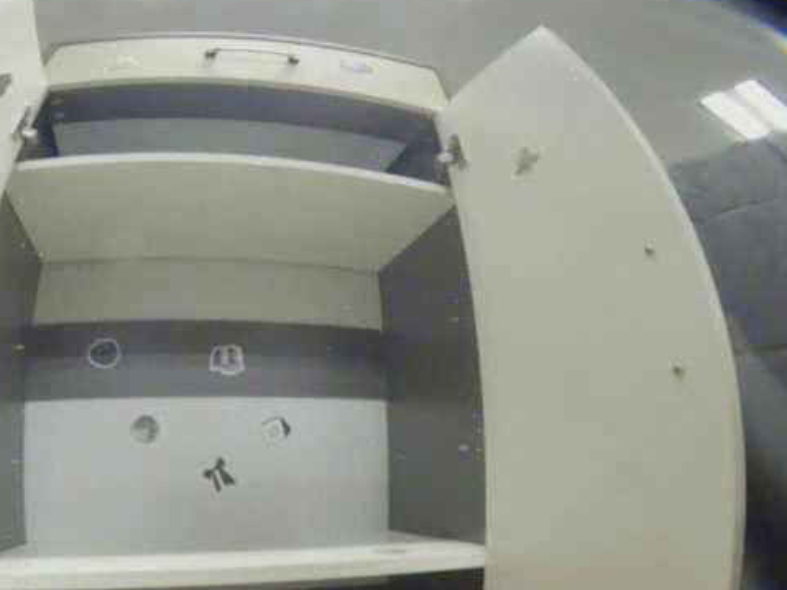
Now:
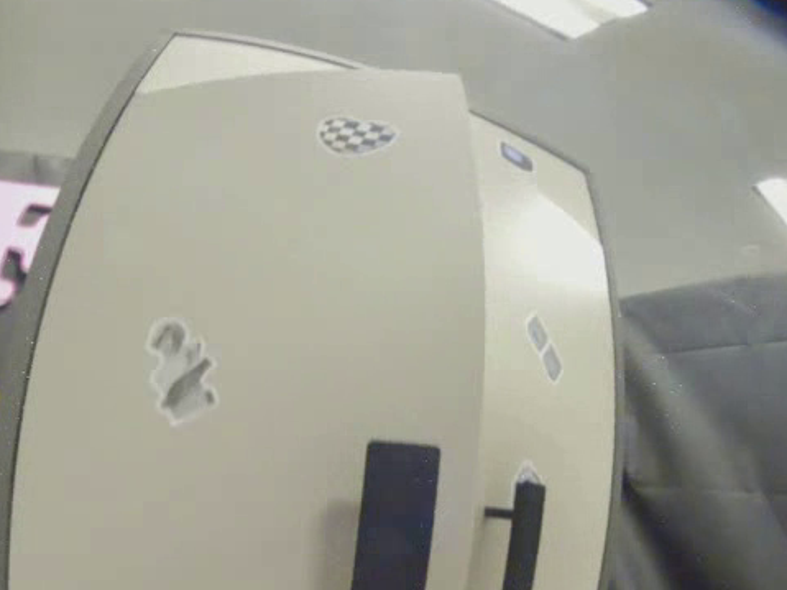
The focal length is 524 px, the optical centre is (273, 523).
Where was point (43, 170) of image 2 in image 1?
hidden
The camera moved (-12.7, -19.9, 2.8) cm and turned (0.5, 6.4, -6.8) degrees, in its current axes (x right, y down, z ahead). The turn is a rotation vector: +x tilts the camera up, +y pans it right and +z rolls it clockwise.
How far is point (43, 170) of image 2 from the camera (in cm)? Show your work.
Same point in image 1: hidden, so can't triangulate
Depth ≈ 77.5 cm
